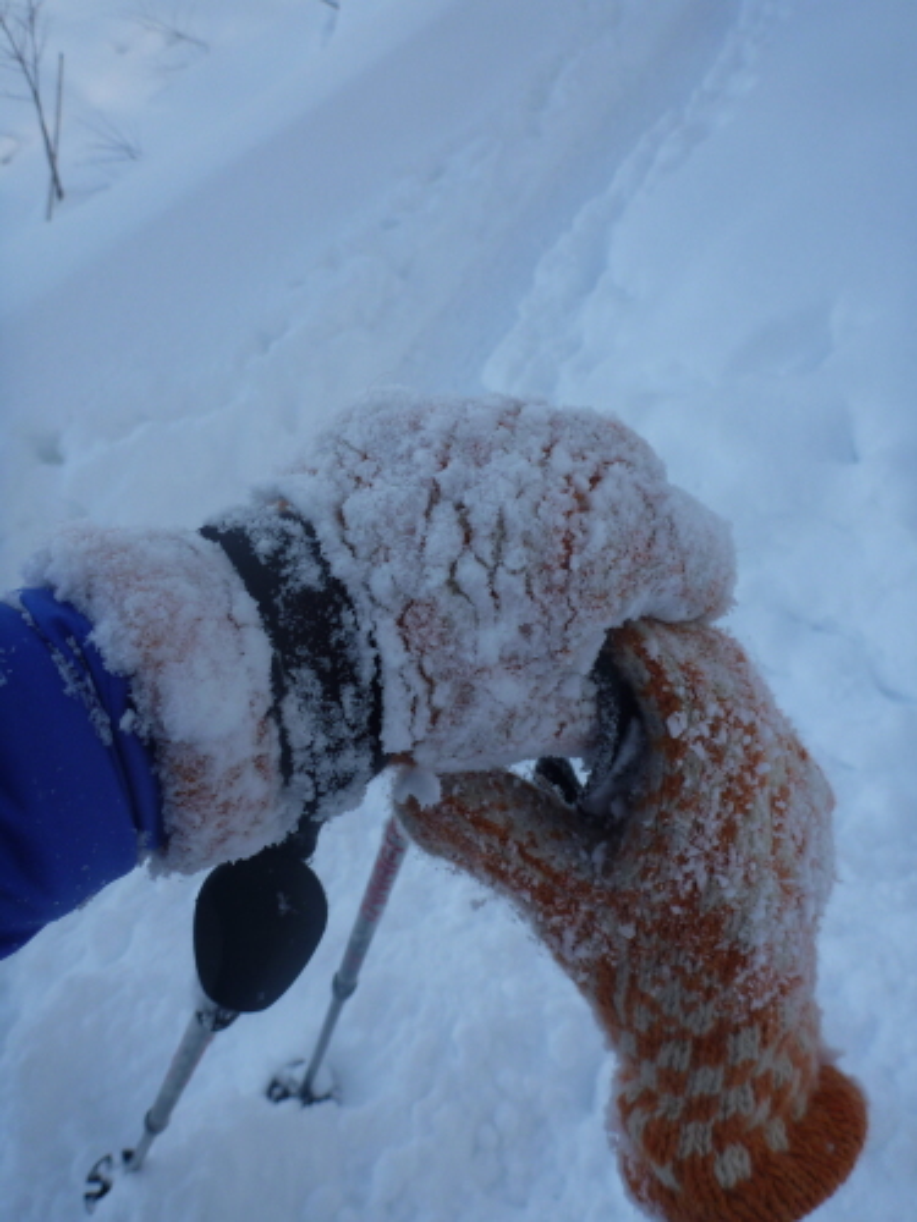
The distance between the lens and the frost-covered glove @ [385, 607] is 31.6 cm.
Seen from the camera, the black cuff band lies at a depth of 31.1 cm.
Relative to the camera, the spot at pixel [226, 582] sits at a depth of 31.1 cm.
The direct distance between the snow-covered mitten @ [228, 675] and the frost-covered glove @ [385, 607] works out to 6.4 cm.
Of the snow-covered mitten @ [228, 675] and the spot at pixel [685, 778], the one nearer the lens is the snow-covered mitten @ [228, 675].
